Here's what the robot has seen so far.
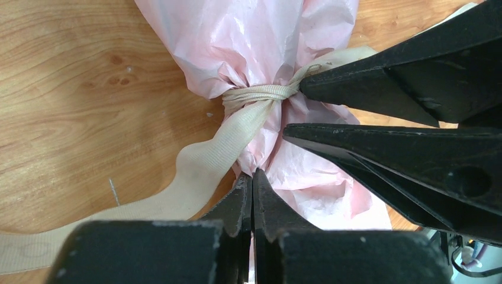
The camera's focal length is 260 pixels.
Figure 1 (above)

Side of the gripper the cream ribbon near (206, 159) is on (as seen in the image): left
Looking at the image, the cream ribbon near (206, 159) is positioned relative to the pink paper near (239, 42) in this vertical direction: down.
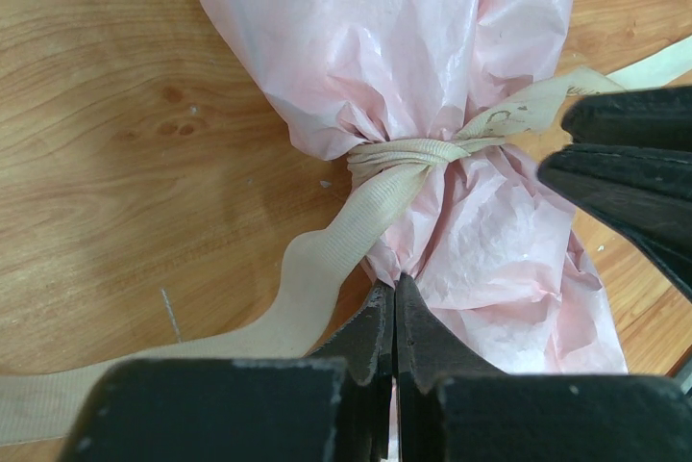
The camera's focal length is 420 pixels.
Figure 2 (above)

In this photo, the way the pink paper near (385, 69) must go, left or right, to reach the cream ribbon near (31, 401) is left.
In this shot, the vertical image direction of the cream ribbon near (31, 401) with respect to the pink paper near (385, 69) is down.
